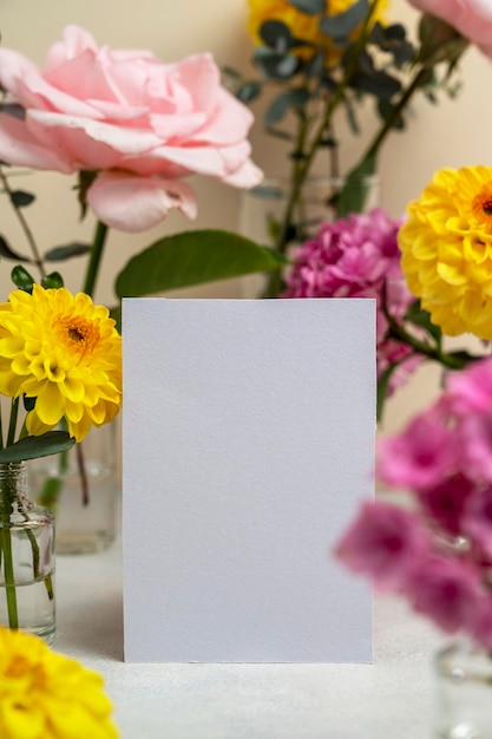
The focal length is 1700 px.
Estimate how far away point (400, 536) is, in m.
0.531
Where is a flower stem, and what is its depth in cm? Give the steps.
Pixel: (94, 257)
Edge pixels: (87, 294), (103, 223)
Span in pixels = sqrt((103 - 87)^2 + (294 - 223)^2) = 73 px
Actual span: about 3.6 cm
Depth = focal length * actual span / span in pixels = 1700 * 3.6 / 73 = 83.8 cm
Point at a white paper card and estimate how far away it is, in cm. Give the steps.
Pixel: (247, 479)
Edge pixels: (240, 660), (250, 302)
Span in pixels = sqrt((250 - 240)^2 + (660 - 302)^2) = 358 px
Actual span: about 14.6 cm
Depth = focal length * actual span / span in pixels = 1700 * 14.6 / 358 = 69.3 cm
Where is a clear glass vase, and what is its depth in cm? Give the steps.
Pixel: (304, 213)
Edge pixels: (243, 235), (378, 176)
Span in pixels = sqrt((378 - 243)^2 + (235 - 176)^2) = 147 px
Actual span: about 8.1 cm
Depth = focal length * actual span / span in pixels = 1700 * 8.1 / 147 = 93.7 cm
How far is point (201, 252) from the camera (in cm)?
81.3
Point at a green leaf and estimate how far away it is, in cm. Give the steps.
Pixel: (194, 262)
Edge pixels: (118, 275), (279, 254)
Span in pixels = sqrt((279 - 118)^2 + (275 - 254)^2) = 162 px
Actual span: about 7.8 cm
Depth = focal length * actual span / span in pixels = 1700 * 7.8 / 162 = 81.9 cm
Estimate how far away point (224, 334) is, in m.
0.689
